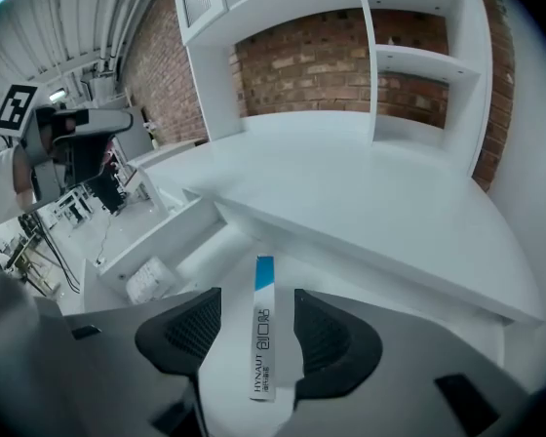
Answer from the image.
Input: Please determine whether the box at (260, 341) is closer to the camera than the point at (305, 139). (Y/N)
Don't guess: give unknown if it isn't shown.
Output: Y
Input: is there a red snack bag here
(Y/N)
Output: N
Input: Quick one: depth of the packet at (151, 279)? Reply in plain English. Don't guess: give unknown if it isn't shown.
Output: Close to 190 millimetres.
